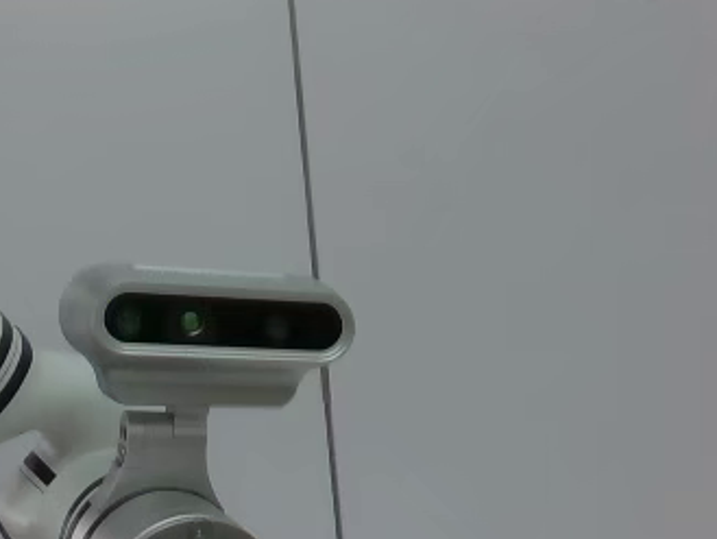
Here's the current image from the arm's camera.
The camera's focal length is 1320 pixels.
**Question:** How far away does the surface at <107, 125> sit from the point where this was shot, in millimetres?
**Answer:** 818 millimetres

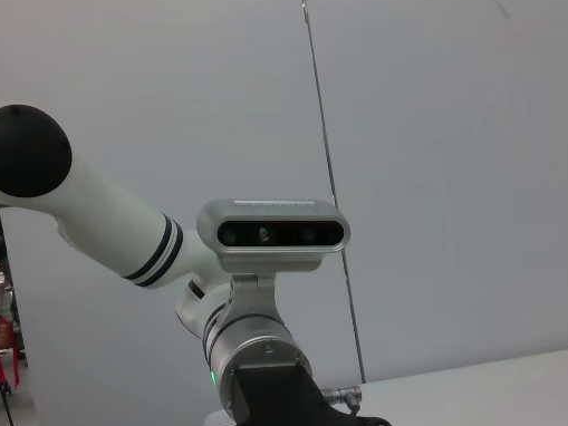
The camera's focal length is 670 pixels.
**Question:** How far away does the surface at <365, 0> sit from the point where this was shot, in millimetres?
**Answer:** 817 millimetres

